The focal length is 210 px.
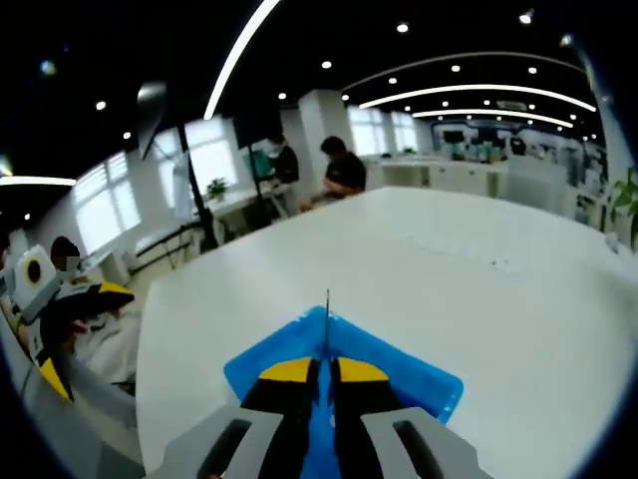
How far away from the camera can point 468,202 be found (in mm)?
636

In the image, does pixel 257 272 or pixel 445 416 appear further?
pixel 257 272

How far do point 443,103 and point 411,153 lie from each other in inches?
71.18

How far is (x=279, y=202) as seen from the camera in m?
2.07

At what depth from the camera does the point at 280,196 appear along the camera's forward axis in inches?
80.64

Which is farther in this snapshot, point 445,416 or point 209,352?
point 209,352

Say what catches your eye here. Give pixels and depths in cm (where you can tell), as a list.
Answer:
- tweezers [326,319]
- container [419,383]: 13.3 cm

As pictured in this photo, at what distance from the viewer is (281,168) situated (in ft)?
6.86

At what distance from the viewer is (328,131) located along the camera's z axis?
3.08 m

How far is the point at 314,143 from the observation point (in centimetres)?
331.7

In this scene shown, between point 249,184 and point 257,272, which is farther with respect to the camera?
point 249,184

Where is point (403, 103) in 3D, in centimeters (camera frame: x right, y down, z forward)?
(210.4, -391.4, 410.4)

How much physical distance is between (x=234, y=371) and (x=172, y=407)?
129mm

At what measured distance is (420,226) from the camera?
1.658 feet

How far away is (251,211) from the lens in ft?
7.91

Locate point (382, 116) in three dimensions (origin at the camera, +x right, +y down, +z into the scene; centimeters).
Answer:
(156.0, -356.9, 441.4)

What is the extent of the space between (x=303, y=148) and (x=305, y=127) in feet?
1.76

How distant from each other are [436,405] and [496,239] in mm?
428
